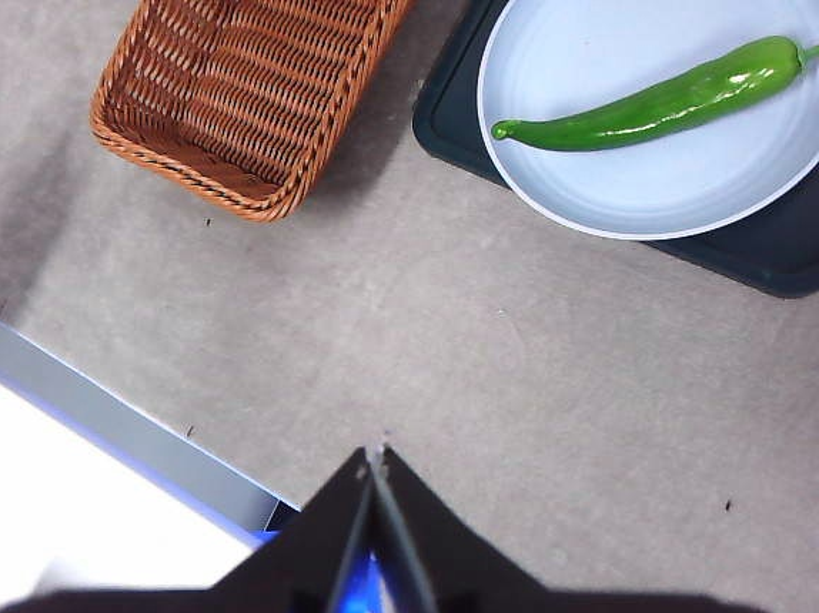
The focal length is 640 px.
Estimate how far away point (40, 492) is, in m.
0.500
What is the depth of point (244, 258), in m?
0.475
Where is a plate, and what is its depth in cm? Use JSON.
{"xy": [560, 57], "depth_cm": 40.8}
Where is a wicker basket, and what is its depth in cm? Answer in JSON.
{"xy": [227, 96], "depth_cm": 48.8}
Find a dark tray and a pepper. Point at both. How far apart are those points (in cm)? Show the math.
Dark tray: at (766, 250), depth ≈ 35.6 cm
Pepper: at (754, 71), depth ≈ 33.8 cm
Difference in the image plane ≈ 9.3 cm
Depth difference = 35.6 - 33.8 = 1.8 cm
Distance = √(difference in the image plane² + depth difference²) = √(9.3² + 1.8²) = 9.5 cm
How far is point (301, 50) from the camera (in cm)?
47.4
